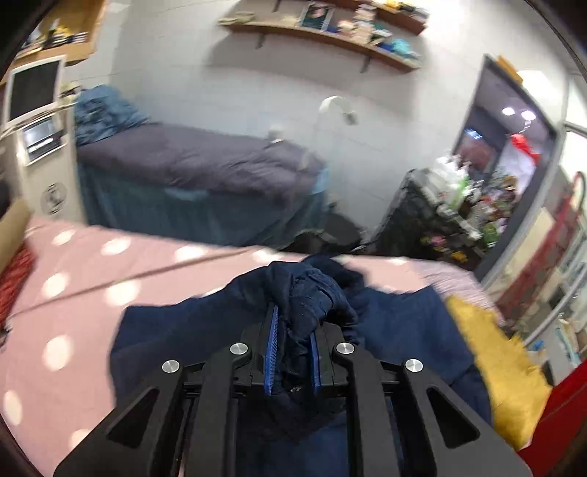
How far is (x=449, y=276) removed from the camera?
63.3 cm

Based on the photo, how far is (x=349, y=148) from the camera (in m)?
1.36

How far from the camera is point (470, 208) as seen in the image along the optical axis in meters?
0.91

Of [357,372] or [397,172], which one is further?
[397,172]

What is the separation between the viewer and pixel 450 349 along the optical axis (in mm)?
320

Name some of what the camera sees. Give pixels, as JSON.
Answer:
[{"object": "pink dotted bed", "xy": [91, 286]}]

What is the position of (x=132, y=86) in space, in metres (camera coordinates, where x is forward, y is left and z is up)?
(1.274, 1.490, 1.487)

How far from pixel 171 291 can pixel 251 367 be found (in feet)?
1.35

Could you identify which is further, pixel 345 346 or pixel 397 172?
pixel 397 172

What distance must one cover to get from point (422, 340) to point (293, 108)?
4.754 ft

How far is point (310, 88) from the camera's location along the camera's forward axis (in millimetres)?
1182

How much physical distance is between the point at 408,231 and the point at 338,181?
0.64m

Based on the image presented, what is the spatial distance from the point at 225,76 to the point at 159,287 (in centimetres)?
153.6

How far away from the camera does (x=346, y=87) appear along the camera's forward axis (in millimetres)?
1130

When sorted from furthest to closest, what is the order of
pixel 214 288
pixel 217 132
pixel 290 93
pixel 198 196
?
pixel 217 132
pixel 290 93
pixel 198 196
pixel 214 288

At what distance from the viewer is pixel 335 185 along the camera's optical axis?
152.5 cm

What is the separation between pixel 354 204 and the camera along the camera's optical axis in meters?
1.57

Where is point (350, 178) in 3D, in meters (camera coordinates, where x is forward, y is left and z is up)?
(1.471, -0.393, 0.473)
